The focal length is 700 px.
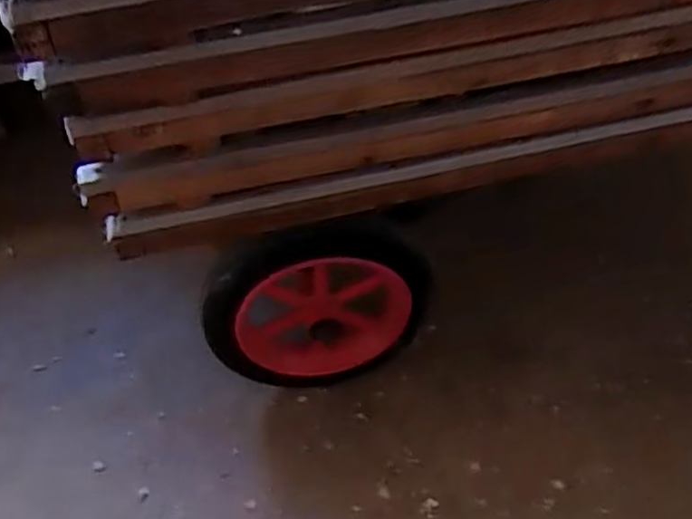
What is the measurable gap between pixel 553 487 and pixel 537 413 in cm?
10.5

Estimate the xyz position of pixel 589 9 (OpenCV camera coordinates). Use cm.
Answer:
(18.8, -19.3, 56.5)

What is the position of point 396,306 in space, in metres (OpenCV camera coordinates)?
(0.060, 0.058, 0.857)

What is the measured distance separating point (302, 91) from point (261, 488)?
510 mm

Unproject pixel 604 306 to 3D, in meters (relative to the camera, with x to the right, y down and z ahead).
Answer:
(0.374, 0.070, 1.031)

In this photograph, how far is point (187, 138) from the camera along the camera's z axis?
1.879 ft

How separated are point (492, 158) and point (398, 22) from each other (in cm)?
16.3

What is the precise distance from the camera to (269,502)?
2.739 feet

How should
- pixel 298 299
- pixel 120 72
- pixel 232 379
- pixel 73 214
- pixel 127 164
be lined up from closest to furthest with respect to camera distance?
pixel 120 72
pixel 127 164
pixel 298 299
pixel 232 379
pixel 73 214

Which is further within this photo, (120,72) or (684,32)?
(684,32)

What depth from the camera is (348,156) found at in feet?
1.991

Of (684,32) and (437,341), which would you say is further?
(437,341)

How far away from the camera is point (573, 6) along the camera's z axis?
22.14 inches

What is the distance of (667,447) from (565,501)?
152 millimetres

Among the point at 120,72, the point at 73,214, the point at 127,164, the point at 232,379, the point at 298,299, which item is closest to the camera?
the point at 120,72

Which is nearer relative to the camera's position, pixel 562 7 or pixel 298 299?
pixel 562 7

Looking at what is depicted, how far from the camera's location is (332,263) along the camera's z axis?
0.781 m

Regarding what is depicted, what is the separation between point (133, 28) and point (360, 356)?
510 mm

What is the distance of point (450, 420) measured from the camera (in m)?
0.909

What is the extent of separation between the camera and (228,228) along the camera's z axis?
62.4 cm

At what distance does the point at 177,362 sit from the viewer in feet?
3.223

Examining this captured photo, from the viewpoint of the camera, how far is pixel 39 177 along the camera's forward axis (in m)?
1.372

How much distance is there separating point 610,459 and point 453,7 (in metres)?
0.585
